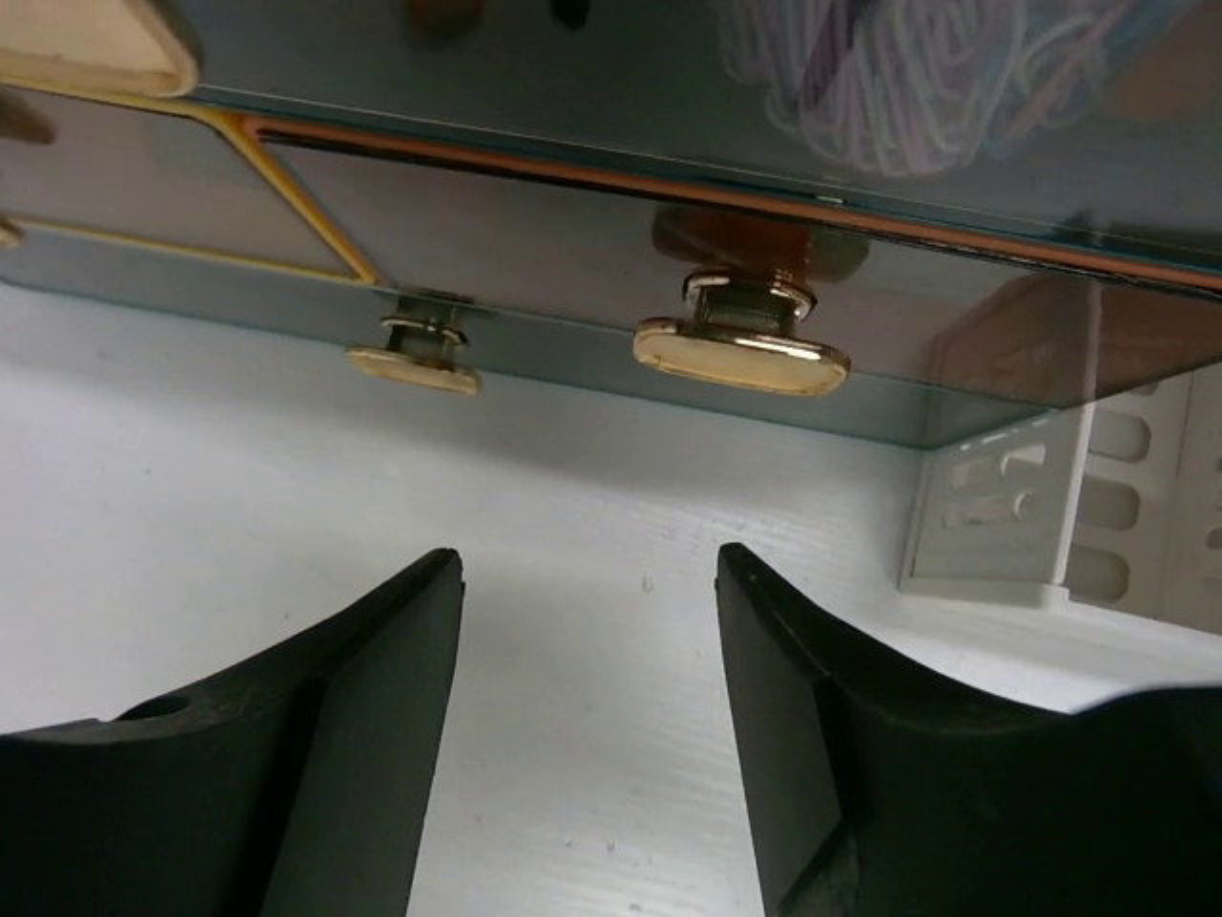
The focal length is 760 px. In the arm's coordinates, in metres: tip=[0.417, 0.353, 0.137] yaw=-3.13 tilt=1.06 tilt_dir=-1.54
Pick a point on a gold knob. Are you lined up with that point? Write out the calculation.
Gold knob: at (741, 350)
Spot straight below the gripper: (608, 581)
Offset right in the picture ~ 0.028 m
Offset up in the picture ~ 0.034 m
Picture right, in the arm's axes = (cos(yaw), sin(yaw)) = (cos(-3.13), sin(-3.13)) = (-1.000, -0.012)
Picture up, in the arm's axes = (-sin(yaw), cos(yaw)) = (0.012, -1.000)
Move = offset right * picture right + offset up * picture up = 0.028 * (-1.000, -0.012) + 0.034 * (0.012, -1.000) = (-0.028, -0.034) m
Target = tip + move = (0.417, 0.353) + (-0.028, -0.034) = (0.389, 0.319) m
Length of the move = sqrt((-0.028)**2 + (-0.034)**2) = 0.044 m
Lined up (within 0.02 m)? 0.044 >= 0.02, so no
